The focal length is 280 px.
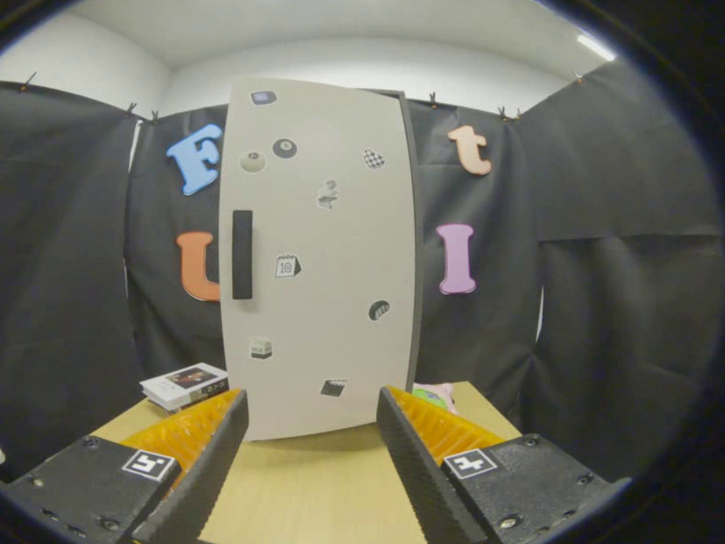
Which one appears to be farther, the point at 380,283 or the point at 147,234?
the point at 147,234

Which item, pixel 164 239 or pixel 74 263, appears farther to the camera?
pixel 164 239

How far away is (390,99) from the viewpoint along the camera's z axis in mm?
501

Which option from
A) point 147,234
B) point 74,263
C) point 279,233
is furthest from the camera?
point 147,234

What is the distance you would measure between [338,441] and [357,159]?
2.514 feet

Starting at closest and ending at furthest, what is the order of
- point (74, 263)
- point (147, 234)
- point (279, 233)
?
point (279, 233), point (74, 263), point (147, 234)

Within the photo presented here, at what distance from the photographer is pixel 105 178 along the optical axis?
69.1 centimetres

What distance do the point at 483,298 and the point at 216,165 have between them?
3.923 ft

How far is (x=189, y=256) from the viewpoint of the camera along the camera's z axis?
2.969 ft

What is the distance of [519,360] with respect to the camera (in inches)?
41.70

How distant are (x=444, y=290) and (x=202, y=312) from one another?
927mm

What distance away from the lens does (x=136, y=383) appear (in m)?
0.82

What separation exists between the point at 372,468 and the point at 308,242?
591 mm

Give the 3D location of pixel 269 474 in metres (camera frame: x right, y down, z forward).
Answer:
(-0.175, 0.515, 0.441)

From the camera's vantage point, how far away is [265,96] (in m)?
0.39

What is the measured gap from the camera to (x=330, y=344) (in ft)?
1.56

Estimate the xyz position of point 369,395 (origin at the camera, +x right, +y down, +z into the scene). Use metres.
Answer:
(0.024, 0.281, 0.519)

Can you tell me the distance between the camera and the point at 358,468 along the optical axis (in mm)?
499

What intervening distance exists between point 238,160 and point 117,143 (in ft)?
3.09

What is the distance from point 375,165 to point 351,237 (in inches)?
6.52

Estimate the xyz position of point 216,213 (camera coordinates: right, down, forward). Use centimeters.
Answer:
(-52.1, -25.1, 90.7)

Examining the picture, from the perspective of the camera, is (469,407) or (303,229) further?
(469,407)

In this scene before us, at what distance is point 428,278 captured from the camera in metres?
1.07
